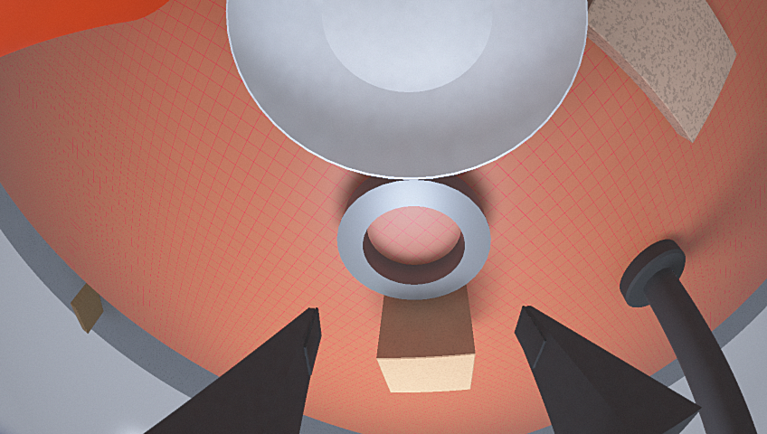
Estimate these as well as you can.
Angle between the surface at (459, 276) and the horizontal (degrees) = 0°
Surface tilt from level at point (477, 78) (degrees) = 28°
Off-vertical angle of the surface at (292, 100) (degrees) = 35°
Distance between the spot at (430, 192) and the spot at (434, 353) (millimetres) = 124 mm
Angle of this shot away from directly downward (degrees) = 35°
